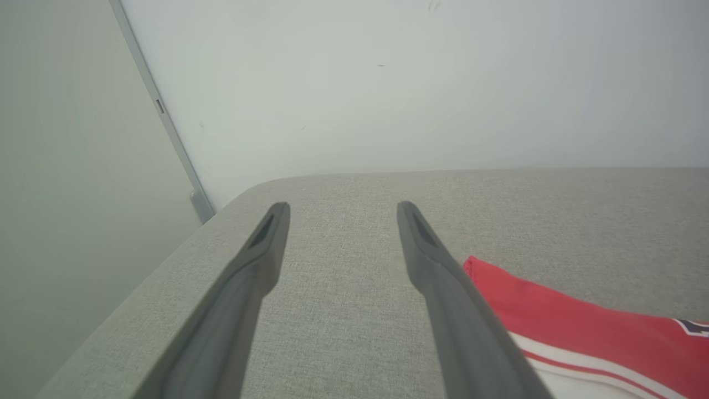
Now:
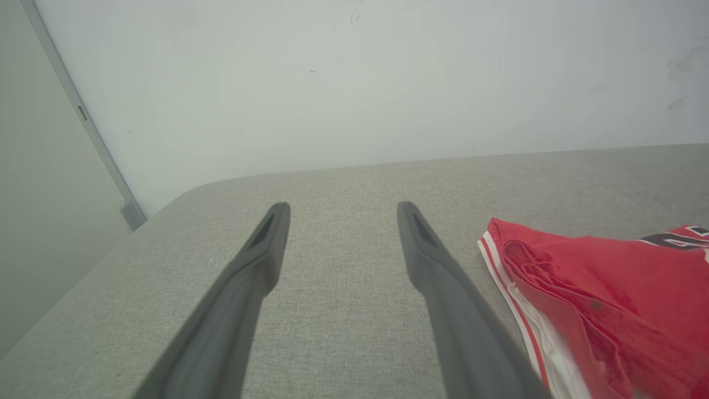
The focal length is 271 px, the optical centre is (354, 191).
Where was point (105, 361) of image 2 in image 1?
hidden
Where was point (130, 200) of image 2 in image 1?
[200, 191]
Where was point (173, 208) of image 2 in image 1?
[238, 206]
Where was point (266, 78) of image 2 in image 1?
[332, 74]
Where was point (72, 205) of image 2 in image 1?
[149, 193]
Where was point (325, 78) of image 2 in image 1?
[395, 73]
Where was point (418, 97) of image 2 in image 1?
[499, 94]
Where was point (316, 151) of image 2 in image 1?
[378, 150]
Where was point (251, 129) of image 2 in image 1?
[313, 126]
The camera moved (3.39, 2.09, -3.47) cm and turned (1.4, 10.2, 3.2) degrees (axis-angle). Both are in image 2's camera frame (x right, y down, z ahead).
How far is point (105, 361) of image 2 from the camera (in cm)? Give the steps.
Same point in image 1: hidden, so can't triangulate
Estimated depth ≈ 22.3 cm
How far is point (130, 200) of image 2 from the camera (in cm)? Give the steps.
Same point in image 1: (200, 191)
Lens distortion: small
Corrected for the turn = (200, 191) rotated by (-1.4, -10.2, -3.2) degrees = (129, 209)
Disparity in y = 209 - 200 = 9 px, too small to triangulate
Estimated depth ≈ 82.3 cm
